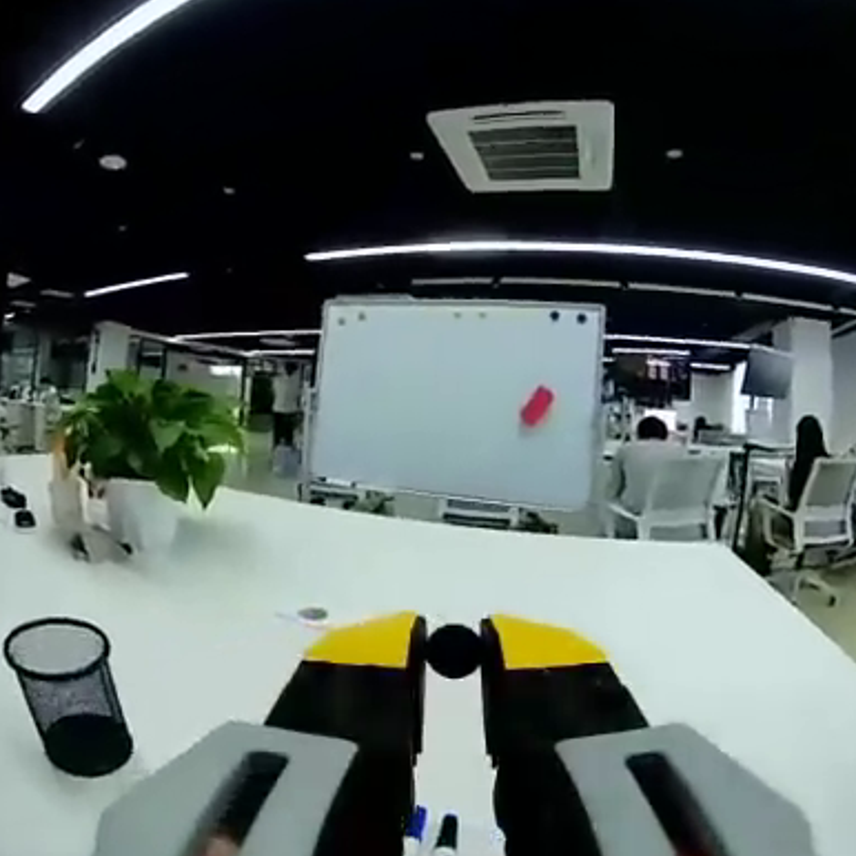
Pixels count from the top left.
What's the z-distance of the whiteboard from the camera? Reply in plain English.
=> 1.48 metres, roughly.
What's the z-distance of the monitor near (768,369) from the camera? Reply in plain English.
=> 3.18 metres, roughly.
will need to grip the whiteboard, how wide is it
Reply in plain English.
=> Best guess: 0.62 metres.
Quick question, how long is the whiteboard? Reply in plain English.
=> around 0.93 metres
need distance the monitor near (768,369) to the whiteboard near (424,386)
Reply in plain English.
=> Estimated: 3.30 metres.
